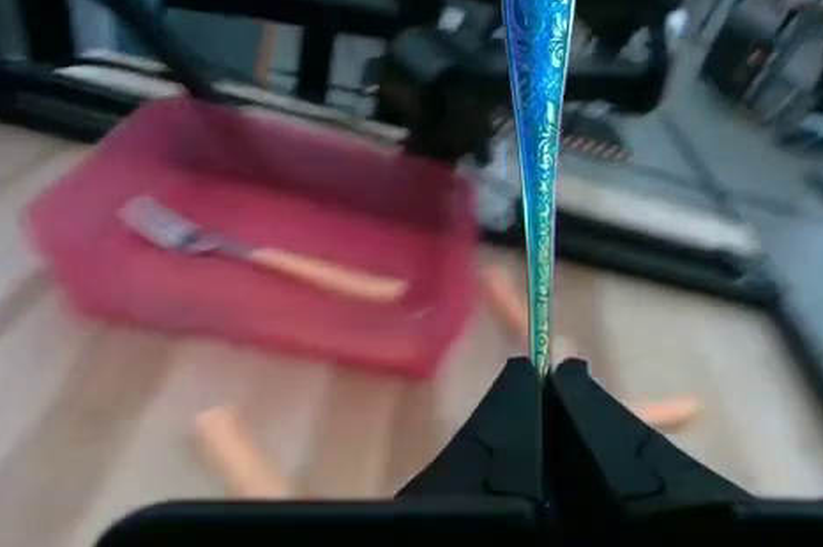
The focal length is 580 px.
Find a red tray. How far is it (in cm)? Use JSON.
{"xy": [279, 182], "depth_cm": 48.9}
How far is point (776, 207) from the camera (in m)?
2.959
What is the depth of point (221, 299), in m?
0.341
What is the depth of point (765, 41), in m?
3.839
